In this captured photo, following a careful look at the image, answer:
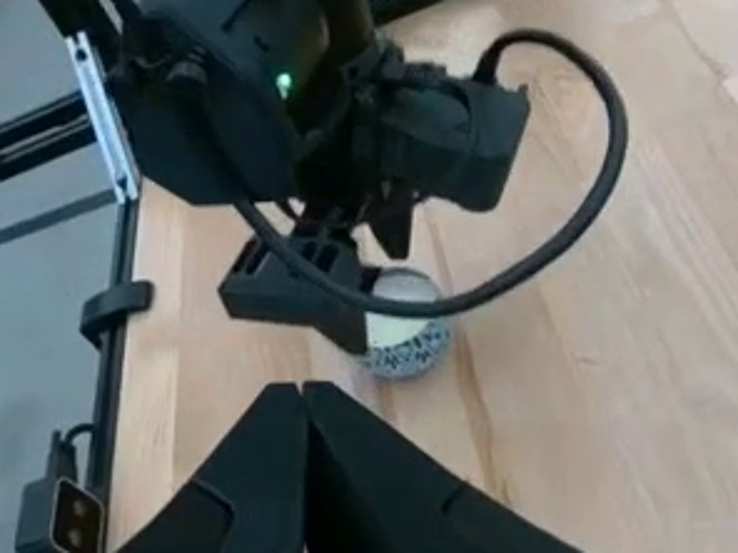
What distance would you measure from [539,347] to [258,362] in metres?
0.170

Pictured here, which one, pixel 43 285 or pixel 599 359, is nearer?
pixel 599 359

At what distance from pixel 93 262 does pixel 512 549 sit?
2027mm

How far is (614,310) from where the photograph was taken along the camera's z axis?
1.511ft

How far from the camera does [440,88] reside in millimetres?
364

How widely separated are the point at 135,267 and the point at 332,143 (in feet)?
1.034

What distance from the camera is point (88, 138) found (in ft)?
2.425

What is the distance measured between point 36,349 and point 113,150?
4.302 ft

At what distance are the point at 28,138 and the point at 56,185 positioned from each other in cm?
157.6

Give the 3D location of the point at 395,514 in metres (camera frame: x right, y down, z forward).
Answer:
(0.002, 0.020, 0.070)

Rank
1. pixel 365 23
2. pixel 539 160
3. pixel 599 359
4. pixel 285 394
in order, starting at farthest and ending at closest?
1. pixel 539 160
2. pixel 599 359
3. pixel 365 23
4. pixel 285 394

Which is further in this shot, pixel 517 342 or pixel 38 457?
pixel 38 457

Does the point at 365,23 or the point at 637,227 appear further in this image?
the point at 637,227

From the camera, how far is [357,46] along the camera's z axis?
0.335 m

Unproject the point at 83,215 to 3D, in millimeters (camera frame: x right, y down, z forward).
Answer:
(-775, -167, 2102)

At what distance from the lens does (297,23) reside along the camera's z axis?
0.947 feet

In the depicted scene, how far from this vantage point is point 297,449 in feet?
0.266

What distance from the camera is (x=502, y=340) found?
0.469 metres

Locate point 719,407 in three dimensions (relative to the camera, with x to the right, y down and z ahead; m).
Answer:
(0.160, 0.061, 0.410)

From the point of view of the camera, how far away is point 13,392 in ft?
5.717

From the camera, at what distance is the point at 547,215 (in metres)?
0.516

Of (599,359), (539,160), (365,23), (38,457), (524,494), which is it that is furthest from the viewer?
(38,457)

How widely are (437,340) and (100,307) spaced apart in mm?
262
